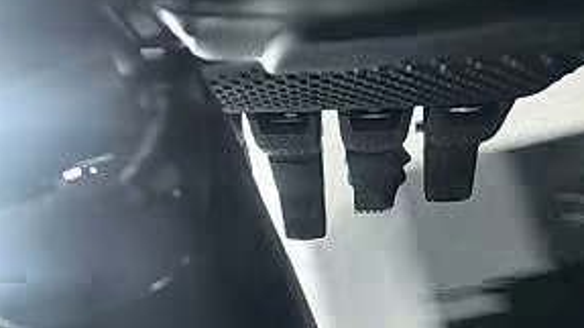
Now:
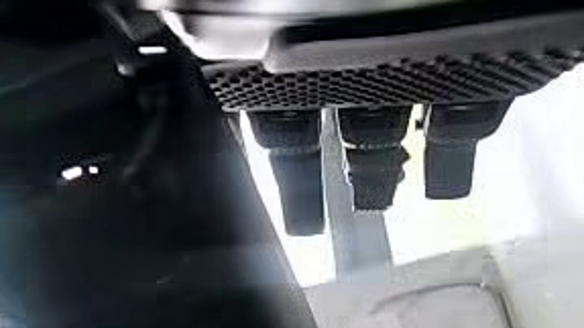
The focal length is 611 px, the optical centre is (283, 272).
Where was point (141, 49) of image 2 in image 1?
on the gripper
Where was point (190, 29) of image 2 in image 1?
on the gripper
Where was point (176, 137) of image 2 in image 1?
on the gripper
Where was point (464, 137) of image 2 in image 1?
on the gripper
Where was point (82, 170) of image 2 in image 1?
moved
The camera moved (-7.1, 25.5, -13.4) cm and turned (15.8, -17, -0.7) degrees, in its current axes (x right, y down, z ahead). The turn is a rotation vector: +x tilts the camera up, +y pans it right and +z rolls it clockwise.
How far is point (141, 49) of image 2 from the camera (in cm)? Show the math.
Same point in image 1: it moves with the camera, so can't triangulate
Depth by eye ≈ 5.5 cm
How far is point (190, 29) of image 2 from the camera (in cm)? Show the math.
Same point in image 1: it moves with the camera, so can't triangulate
Depth by eye ≈ 5.5 cm
